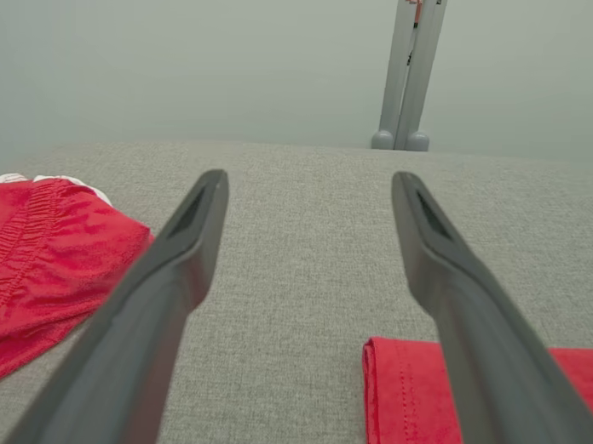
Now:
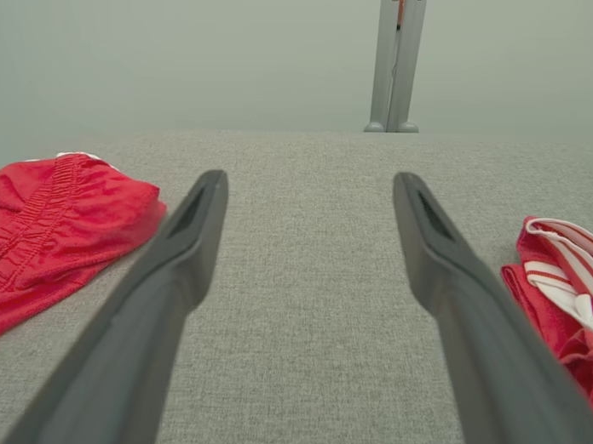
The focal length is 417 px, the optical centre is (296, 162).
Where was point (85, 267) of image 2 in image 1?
[59, 321]
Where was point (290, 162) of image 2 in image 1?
[298, 186]
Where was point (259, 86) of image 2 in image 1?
[263, 87]
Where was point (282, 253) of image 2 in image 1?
[290, 307]
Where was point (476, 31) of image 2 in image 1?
[497, 39]
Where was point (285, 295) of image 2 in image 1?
[294, 366]
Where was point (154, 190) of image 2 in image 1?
[144, 230]
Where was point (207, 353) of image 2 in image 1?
out of view
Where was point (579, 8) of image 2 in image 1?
out of view
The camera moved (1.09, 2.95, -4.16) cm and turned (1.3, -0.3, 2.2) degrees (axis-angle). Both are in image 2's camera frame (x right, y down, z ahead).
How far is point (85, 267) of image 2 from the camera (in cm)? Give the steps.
Match in image 1: (59, 321)
Lens distortion: small
Without the rotation = (59, 321) rotated by (-1.3, 0.3, -2.2) degrees = (66, 340)
Disparity in y = 340 − 267 = 73 px
Pixels from centre = 340 − 162 = 178 px
Depth = (focal length × move down − pixels from centre × move ahead) ÷ disparity = (417 × 2.95 − 178 × (-4.16)) ÷ 73 = (1230.15 − (-740.48)) ÷ 73 = 1970.63 ÷ 73 = 27.0 cm
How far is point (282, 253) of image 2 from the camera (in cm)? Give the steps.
Match in image 1: (290, 307)
Lens distortion: small
Without the rotation = (290, 307) rotated by (-1.3, 0.3, -2.2) degrees = (298, 318)
Disparity in y = 318 − 253 = 65 px
Pixels from centre = 318 − 162 = 156 px
Depth = (focal length × move down − pixels from centre × move ahead) ÷ disparity = (417 × 2.95 − 156 × (-4.16)) ÷ 65 = (1230.15 − (-648.96)) ÷ 65 = 1879.11 ÷ 65 = 28.9 cm
